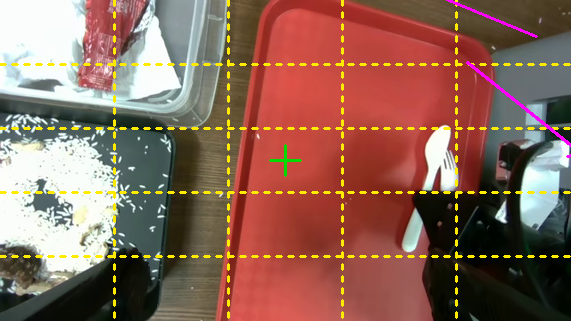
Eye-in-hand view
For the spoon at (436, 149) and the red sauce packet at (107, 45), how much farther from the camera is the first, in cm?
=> 10.1 centimeters
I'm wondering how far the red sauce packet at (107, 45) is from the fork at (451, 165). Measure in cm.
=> 38.7 centimeters
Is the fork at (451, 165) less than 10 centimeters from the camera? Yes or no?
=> no
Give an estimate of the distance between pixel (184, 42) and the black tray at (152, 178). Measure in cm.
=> 14.1 centimeters
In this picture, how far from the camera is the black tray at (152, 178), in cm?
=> 28.7 centimeters
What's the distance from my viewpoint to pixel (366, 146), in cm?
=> 33.9 centimeters
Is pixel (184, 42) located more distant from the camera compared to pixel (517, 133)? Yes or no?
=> no
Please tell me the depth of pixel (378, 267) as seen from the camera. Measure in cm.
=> 34.7 centimeters
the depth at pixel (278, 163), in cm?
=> 31.6 centimeters
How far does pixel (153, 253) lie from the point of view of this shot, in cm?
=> 28.9 centimeters
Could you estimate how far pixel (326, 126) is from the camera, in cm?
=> 32.7 centimeters
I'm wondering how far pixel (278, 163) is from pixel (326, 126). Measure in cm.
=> 6.8 centimeters
